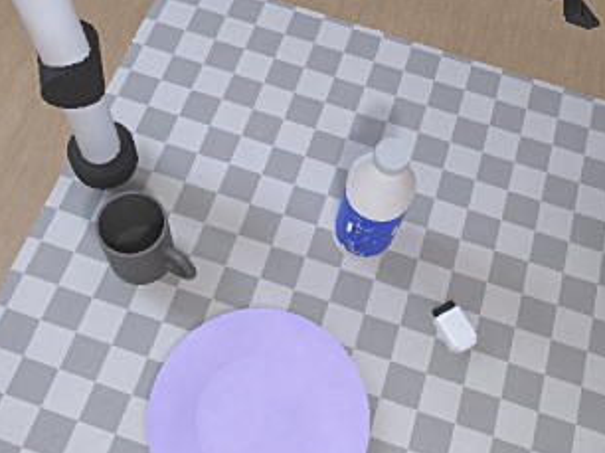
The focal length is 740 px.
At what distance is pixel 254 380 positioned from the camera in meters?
0.721

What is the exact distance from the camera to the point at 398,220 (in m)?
0.694

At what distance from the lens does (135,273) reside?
0.722 metres

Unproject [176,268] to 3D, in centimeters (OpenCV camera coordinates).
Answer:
(-12.4, 4.1, 73.7)

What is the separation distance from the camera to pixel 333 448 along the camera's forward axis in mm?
697

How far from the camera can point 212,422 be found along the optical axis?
0.703m

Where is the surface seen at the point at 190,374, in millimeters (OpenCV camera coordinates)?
(-106, 140, 712)

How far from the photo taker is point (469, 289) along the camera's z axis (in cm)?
77.6

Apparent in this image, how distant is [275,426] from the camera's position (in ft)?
2.317

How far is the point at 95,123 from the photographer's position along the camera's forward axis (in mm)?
694

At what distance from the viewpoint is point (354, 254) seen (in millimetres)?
764
